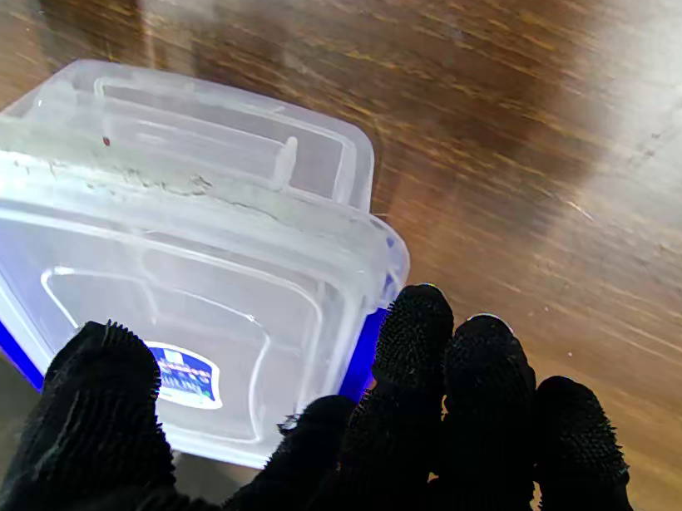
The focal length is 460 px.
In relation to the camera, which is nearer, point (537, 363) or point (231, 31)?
point (231, 31)

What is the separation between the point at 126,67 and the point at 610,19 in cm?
16.6

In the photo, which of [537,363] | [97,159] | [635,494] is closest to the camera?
[97,159]

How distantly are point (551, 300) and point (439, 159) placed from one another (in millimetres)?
77

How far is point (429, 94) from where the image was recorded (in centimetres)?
14.9

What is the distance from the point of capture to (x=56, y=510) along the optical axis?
0.210 ft

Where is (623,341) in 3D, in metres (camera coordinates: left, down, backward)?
(-0.115, 0.035, -0.185)

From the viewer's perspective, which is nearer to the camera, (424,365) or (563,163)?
(424,365)

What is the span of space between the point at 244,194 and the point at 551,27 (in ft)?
0.303

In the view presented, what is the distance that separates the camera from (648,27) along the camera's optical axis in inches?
4.54

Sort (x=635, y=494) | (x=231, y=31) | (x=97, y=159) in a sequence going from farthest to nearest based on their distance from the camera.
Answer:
(x=635, y=494) → (x=231, y=31) → (x=97, y=159)

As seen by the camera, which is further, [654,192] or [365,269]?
[654,192]

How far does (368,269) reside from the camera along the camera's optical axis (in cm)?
11.5

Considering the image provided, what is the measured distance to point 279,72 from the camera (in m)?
0.165

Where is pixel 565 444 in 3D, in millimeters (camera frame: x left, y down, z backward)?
(-50, 42, -98)

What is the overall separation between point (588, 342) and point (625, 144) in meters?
0.093

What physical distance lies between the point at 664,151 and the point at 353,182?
0.301ft

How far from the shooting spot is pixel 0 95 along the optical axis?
0.239m

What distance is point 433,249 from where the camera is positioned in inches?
7.58

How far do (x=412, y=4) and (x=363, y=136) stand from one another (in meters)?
0.046

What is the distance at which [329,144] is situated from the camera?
160 millimetres

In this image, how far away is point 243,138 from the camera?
0.523 ft

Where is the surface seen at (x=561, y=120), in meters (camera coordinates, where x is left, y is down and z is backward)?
(-0.066, -0.040, -0.138)
